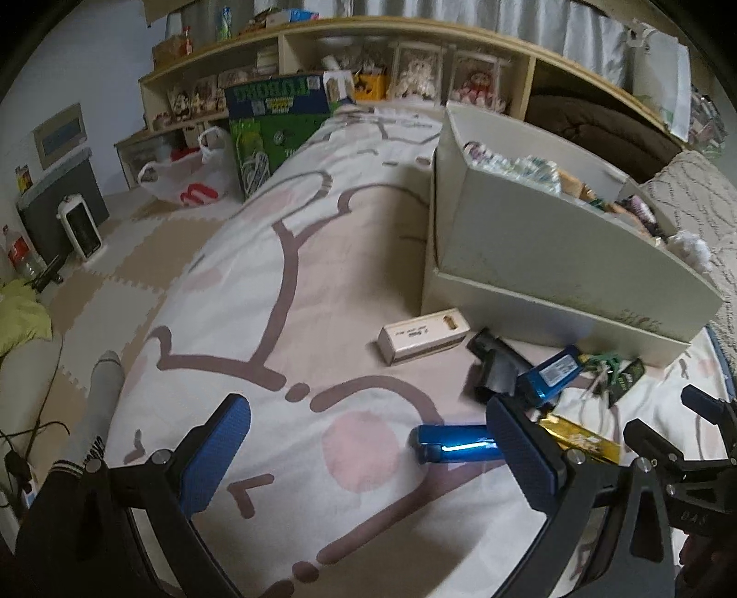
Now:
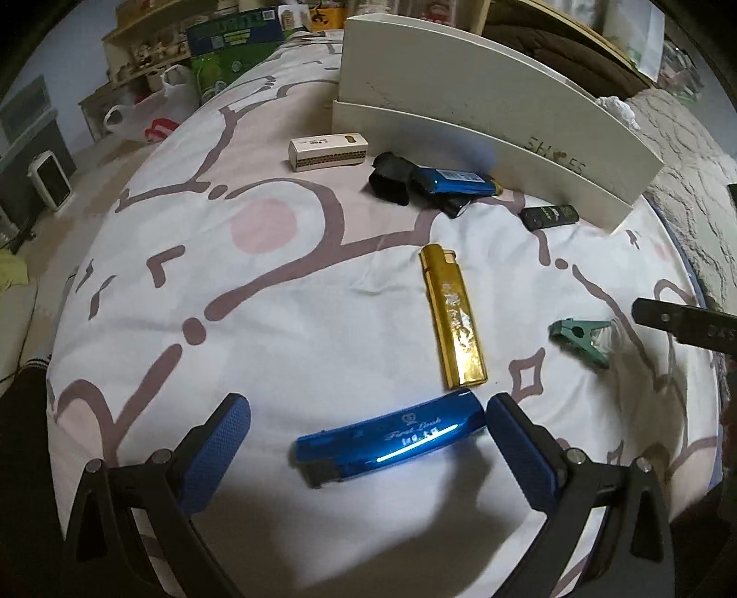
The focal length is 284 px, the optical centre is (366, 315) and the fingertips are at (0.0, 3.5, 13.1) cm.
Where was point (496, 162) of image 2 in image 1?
[586, 335]
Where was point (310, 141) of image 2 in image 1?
[408, 332]
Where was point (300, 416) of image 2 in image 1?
out of view
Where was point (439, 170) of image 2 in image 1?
[541, 372]
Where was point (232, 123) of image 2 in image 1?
[293, 256]
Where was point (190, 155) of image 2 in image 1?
[246, 306]
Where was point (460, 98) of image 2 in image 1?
[568, 278]
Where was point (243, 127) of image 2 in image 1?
[307, 266]
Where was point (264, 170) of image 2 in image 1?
[349, 360]
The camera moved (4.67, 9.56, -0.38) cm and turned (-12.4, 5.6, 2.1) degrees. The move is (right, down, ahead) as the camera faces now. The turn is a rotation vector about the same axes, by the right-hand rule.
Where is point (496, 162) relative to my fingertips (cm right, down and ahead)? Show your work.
Match in image 1: (586, 335)
Lens distortion: too large to triangulate
Estimated depth ≈ 18.9 cm
Right of the camera ≈ 10.6 cm
Down from the camera ≈ -12.5 cm
From the fingertips = (right, down, depth) - fingertips = (10.6, -12.5, 18.9) - (0.0, 3.5, 13.1) = (10.6, -16.0, 5.8) cm
Between the fingers? no
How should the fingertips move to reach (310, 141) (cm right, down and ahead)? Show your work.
Match in image 1: (408, 332)
Lens distortion: too large to triangulate
Estimated depth ≈ 17.0 cm
Right of the camera ≈ -3.9 cm
Down from the camera ≈ -12.2 cm
From the fingertips = (right, down, depth) - fingertips = (-3.9, -12.2, 17.0) - (0.0, 3.5, 13.1) = (-3.9, -15.7, 3.9) cm
Between the fingers? no
